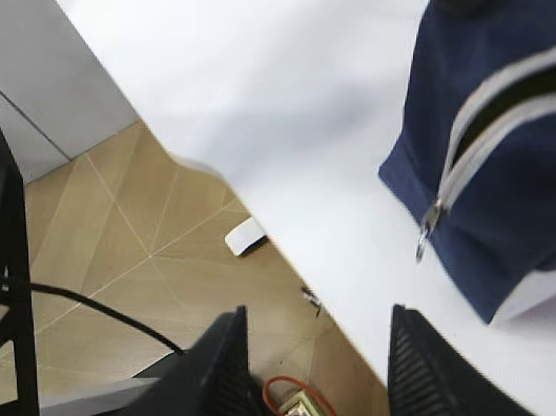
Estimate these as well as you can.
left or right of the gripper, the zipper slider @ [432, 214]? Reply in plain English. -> Compared with the jaws, the zipper slider @ [432, 214] is off to the right.
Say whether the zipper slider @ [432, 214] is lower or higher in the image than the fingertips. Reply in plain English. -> In the image, the zipper slider @ [432, 214] appears higher than the fingertips.
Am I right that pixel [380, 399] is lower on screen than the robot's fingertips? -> Yes.
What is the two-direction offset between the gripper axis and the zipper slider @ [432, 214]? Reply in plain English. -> The sideways and vertical offset from the gripper's axis to the zipper slider @ [432, 214] is 2.7 in to the right and 1.5 in down.
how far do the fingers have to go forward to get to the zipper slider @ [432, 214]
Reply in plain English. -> The fingertips would draw even with the zipper slider @ [432, 214] after a forward move of 6.5 in.
